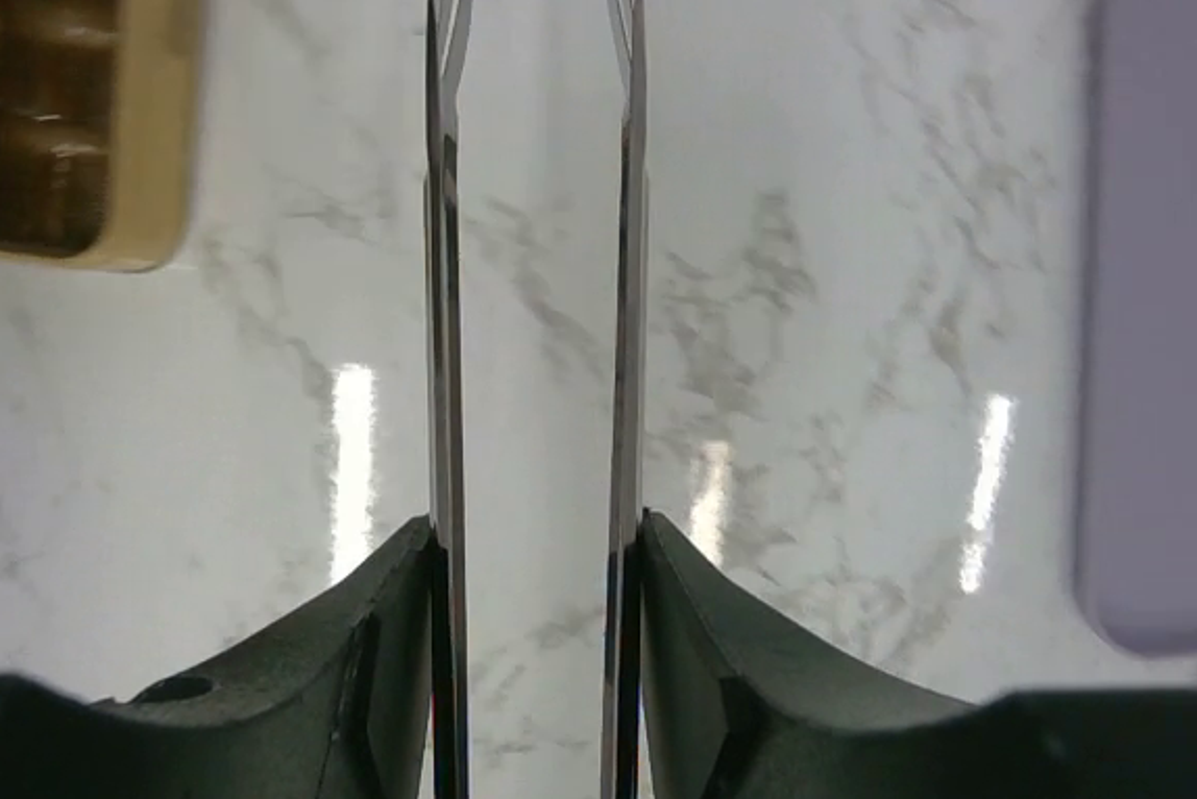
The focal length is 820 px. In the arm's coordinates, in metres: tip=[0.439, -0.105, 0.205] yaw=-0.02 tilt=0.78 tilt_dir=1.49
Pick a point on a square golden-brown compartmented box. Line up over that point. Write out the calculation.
Square golden-brown compartmented box: at (34, 51)
Spot straight below the gripper: (510, 431)
Error right in the picture ≈ -0.154 m
Error up in the picture ≈ 0.129 m
Picture right, in the arm's axes = (cos(yaw), sin(yaw)) = (cos(-0.02), sin(-0.02)) = (1.000, -0.020)
Picture up, in the arm's axes = (-sin(yaw), cos(yaw)) = (0.020, 1.000)
Move = error right * picture right + error up * picture up = -0.154 * (1.000, -0.020) + 0.129 * (0.020, 1.000) = (-0.151, 0.132) m
Goal = tip + move = (0.439, -0.105) + (-0.151, 0.132) = (0.288, 0.027) m
Distance to move = sqrt((-0.151)^2 + 0.132^2) = 0.201 m
Lined up to begin with (within 0.02 m)? 0.201 >= 0.02, so no
